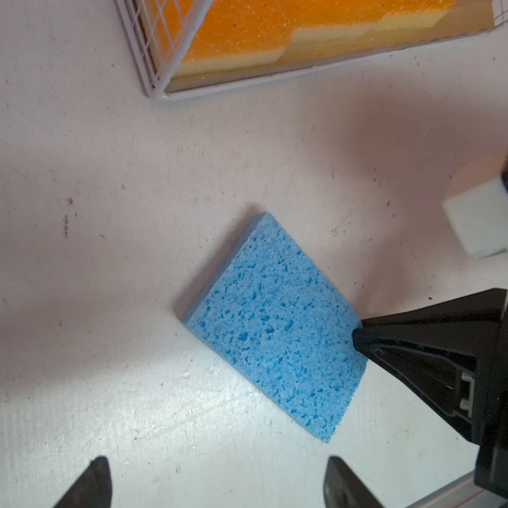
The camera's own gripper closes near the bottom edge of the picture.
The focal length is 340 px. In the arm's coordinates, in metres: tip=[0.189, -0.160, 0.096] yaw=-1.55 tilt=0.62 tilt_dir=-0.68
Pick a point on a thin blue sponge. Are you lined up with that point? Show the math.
Thin blue sponge: pixel (279, 326)
Going straight down, the gripper lands at: (142, 390)
Error right in the picture: about 0.076 m
Error up in the picture: about 0.029 m
Picture right, in the arm's axes = (cos(yaw), sin(yaw)) = (cos(-1.55), sin(-1.55)) = (0.021, -1.000)
Picture up, in the arm's axes = (-sin(yaw), cos(yaw)) = (1.000, 0.021)
Move = error right * picture right + error up * picture up = 0.076 * (0.021, -1.000) + 0.029 * (1.000, 0.021) = (0.031, -0.075) m
New position = tip + move = (0.189, -0.160) + (0.031, -0.075) = (0.220, -0.235) m
Length of the move = sqrt(0.031^2 + (-0.075)^2) = 0.081 m
Lined up (within 0.02 m)? 0.081 >= 0.02, so no
